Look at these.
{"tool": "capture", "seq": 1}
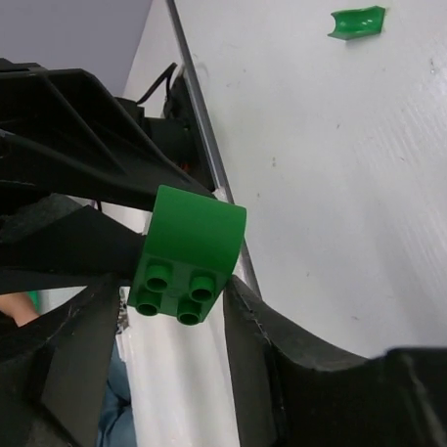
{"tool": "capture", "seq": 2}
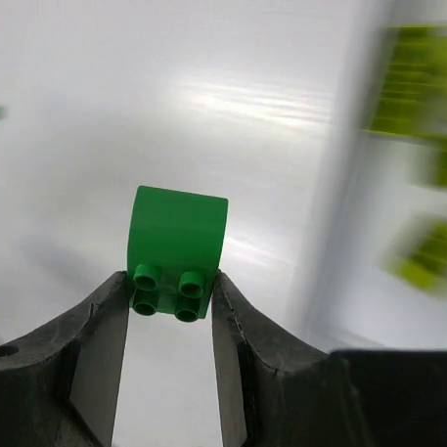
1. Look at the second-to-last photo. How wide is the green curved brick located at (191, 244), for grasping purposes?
0.031 m
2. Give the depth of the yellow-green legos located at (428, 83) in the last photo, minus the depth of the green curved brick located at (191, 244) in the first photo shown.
0.114 m
